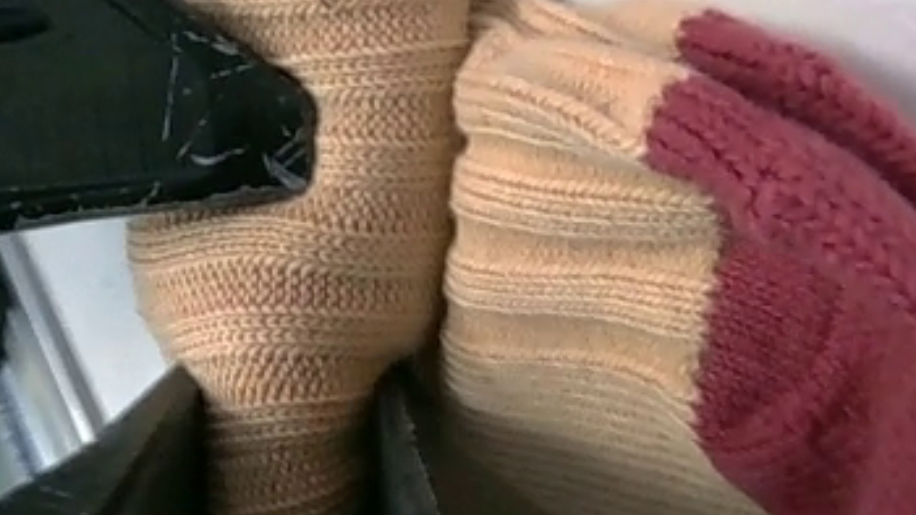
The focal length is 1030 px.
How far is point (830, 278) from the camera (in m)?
0.086
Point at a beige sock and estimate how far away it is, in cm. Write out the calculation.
Pixel: (291, 301)
Edges: (138, 277), (437, 306)
Size in pixels = √((437 − 138)² + (306 − 277)²) = 300 px
Real size ≈ 3.7 cm
Depth = focal length × real size / size in pixels = 1030 × 3.7 / 300 = 12.7 cm
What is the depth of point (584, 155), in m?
0.104
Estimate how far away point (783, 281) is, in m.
0.090
